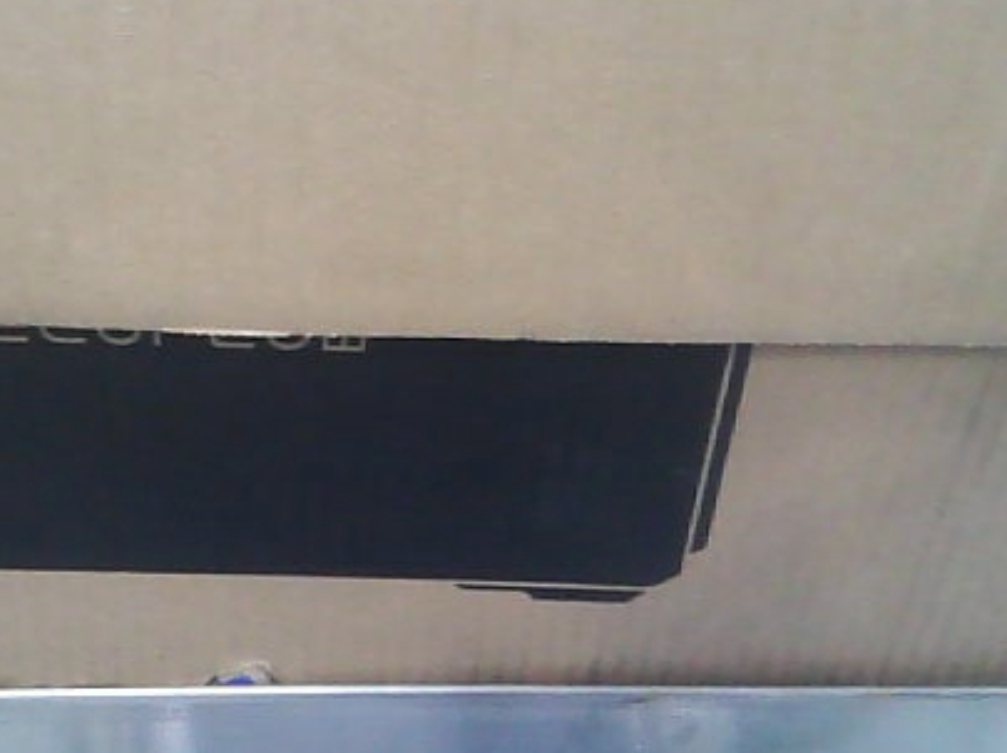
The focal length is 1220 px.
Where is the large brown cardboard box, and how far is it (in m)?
(120, 244), 0.240 m
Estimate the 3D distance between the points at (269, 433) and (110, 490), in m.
0.041
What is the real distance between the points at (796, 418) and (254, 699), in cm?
15.2
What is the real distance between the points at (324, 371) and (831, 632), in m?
0.149
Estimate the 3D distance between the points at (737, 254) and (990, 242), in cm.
5.2
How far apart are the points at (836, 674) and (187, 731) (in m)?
0.171
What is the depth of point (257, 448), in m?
0.283
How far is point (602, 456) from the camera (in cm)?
28.3
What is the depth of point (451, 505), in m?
0.292
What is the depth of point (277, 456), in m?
0.284
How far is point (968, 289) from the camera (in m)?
0.252
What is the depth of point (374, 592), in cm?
30.5
